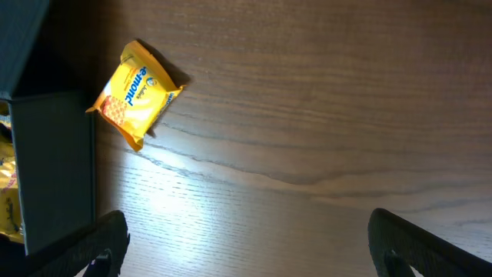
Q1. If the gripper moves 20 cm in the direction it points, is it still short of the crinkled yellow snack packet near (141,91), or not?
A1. no

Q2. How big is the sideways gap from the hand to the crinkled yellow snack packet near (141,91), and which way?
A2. 8.9 cm to the left

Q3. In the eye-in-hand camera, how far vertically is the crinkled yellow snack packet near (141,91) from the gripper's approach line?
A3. 1.8 cm up

